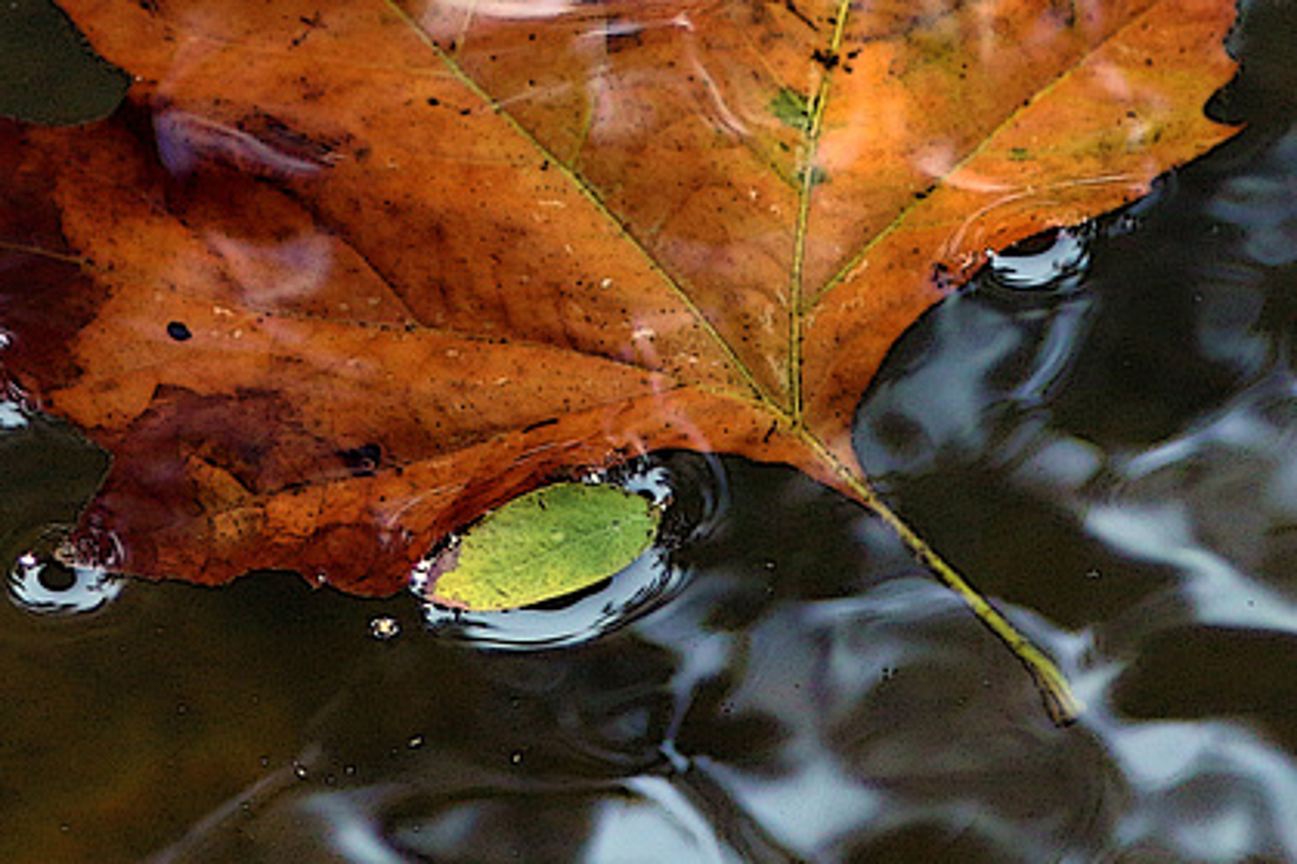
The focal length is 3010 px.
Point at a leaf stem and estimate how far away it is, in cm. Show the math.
Location: (976, 605)
Edges: (843, 469), (1078, 716)
Apparent size = √((1078 − 843)² + (716 − 469)²) = 341 px
Physical size ≈ 3.7 cm
Distance from the camera = focal length × physical size / apparent size = 3010 × 3.7 / 341 = 32.7 cm
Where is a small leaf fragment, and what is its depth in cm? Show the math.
Location: (543, 546)
Edges: (422, 589), (657, 506)
Apparent size = √((657 − 422)² + (589 − 506)²) = 249 px
Physical size ≈ 2.7 cm
Distance from the camera = focal length × physical size / apparent size = 3010 × 2.7 / 249 = 32.6 cm
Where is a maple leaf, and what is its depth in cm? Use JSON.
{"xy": [518, 100], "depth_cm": 30.5}
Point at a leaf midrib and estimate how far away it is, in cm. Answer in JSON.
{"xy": [450, 60], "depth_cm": 30.4}
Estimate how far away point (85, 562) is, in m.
0.333
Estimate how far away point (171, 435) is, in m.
0.304
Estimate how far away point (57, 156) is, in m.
0.301
